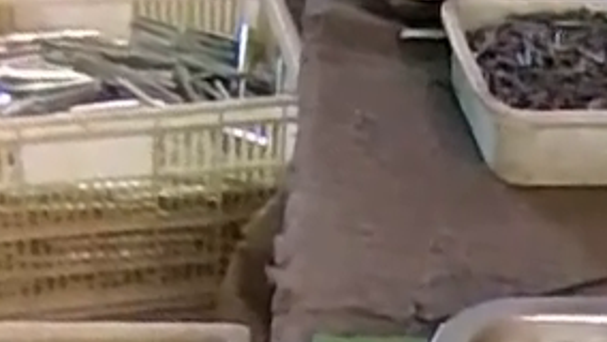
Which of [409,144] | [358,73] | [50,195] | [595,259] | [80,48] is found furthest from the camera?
[80,48]

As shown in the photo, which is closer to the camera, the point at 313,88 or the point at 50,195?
the point at 313,88

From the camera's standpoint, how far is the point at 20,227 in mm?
1196

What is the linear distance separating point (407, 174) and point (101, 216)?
2.304ft

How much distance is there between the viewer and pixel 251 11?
1.377 m

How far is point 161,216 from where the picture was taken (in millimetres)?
1225

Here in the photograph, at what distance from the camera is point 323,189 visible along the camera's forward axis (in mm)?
546

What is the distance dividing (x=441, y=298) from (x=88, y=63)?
900 mm

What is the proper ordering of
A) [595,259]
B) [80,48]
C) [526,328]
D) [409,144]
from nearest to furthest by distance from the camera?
[526,328], [595,259], [409,144], [80,48]

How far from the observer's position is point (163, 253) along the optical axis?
124.4cm

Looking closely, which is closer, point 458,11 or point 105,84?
point 458,11

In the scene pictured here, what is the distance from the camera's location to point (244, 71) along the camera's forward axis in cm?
135.3

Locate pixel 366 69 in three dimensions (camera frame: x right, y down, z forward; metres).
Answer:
(0.033, -0.053, 0.627)

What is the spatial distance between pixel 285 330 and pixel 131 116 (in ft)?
2.368

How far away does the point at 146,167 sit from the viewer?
1186 mm

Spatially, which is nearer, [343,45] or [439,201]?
[439,201]

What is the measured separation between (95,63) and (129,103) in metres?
0.114

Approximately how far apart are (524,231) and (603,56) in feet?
0.389

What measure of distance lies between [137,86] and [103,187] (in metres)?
0.150

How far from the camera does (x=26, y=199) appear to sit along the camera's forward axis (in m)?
1.183

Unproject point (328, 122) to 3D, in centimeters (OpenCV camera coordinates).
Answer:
(1.2, -2.3, 58.3)

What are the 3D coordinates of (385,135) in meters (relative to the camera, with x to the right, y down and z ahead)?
(0.039, -0.017, 0.572)

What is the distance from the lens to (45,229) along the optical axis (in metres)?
1.203
